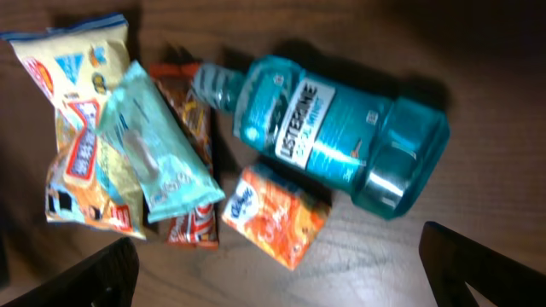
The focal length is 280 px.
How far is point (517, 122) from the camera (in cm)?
16.6
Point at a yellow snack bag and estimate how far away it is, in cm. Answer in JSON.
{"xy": [78, 125], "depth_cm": 28.2}
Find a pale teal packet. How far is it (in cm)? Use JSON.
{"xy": [158, 146], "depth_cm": 21.6}
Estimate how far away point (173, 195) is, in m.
0.231
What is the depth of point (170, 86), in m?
0.223
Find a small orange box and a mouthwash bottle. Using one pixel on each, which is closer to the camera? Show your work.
Small orange box: at (273, 212), depth ≈ 21.2 cm
Mouthwash bottle: at (324, 136), depth ≈ 17.6 cm
Comparison: 17.6 < 21.2
Answer: mouthwash bottle
